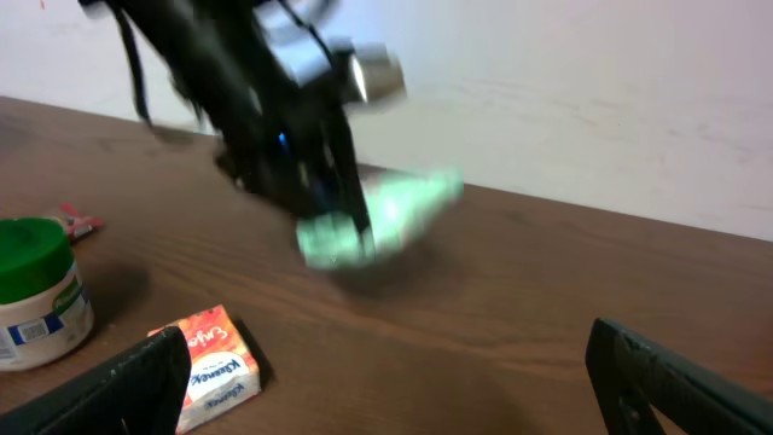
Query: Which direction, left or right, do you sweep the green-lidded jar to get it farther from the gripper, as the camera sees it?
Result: Left
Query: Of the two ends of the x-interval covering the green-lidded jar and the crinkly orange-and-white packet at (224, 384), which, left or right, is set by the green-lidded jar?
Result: Left
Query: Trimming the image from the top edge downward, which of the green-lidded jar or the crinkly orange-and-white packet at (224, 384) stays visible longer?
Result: The crinkly orange-and-white packet
